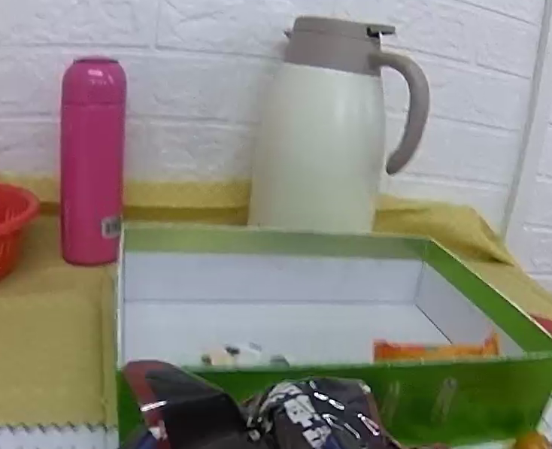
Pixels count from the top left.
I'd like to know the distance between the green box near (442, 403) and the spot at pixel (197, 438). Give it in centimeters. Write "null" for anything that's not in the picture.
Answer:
20.6
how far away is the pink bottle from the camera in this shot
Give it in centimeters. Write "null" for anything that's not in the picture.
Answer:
50.6
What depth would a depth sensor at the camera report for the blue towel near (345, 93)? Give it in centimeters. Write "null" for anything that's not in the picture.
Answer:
null
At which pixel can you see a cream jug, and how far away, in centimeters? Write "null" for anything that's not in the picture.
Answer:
(340, 135), 52.6 cm
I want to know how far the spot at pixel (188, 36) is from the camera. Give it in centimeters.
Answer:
57.7
